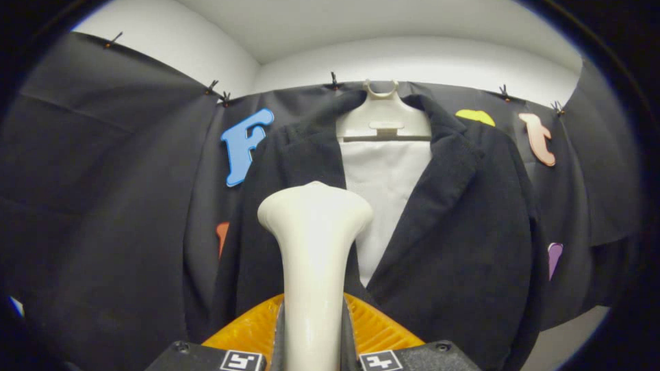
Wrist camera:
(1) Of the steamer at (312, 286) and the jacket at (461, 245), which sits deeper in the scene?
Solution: the jacket
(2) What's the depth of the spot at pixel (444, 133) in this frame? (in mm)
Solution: about 239 millimeters
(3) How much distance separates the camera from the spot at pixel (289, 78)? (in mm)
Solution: about 1517 millimeters
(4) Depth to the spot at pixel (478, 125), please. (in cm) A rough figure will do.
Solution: about 26 centimeters
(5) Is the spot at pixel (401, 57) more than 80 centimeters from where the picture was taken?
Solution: yep
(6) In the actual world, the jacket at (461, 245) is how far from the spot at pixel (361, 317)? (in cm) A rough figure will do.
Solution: about 15 centimeters
